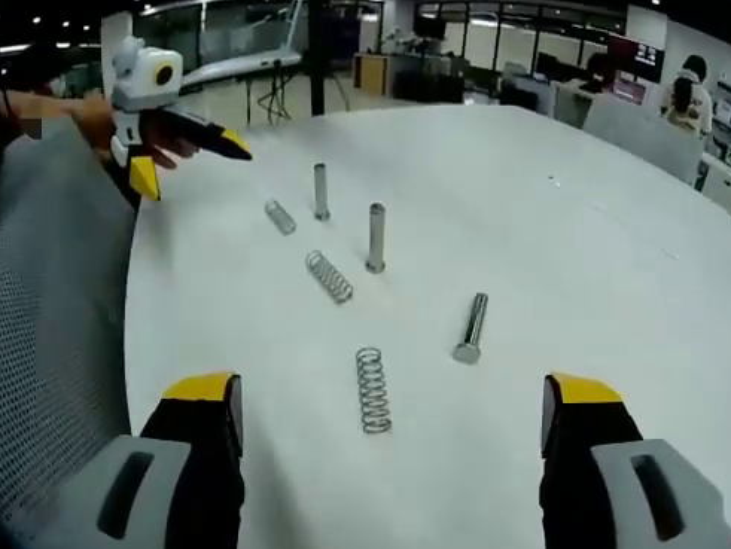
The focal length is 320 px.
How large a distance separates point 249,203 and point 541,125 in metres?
0.91

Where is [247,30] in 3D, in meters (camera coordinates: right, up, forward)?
(-2.153, 4.193, 4.026)

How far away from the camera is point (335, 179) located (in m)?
0.41

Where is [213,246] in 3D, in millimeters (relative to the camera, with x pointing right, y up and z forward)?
(-152, 25, 289)

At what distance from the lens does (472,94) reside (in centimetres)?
446.3

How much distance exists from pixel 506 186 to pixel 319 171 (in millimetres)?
279

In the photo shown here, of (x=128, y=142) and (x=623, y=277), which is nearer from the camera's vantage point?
(x=128, y=142)

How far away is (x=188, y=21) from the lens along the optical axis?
3.47m

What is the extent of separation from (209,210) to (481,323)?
32.1 cm

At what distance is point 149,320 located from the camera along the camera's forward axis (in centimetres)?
21.2

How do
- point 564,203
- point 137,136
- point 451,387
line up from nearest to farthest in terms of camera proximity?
point 451,387 → point 137,136 → point 564,203

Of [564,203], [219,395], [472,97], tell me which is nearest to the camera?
[219,395]

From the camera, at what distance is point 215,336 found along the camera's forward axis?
0.21 metres

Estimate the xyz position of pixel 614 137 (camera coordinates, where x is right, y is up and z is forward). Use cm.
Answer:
(86.0, 45.3, 76.3)

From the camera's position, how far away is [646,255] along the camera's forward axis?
0.29 metres

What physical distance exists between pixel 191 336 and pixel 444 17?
22.618 feet

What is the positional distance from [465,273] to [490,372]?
10.1 centimetres

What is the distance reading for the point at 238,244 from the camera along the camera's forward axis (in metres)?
0.29

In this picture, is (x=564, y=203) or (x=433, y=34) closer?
(x=564, y=203)

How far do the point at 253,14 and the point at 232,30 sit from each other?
0.48m

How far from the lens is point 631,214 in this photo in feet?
1.21

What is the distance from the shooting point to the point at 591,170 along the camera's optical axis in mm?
515

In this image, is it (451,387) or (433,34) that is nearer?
(451,387)
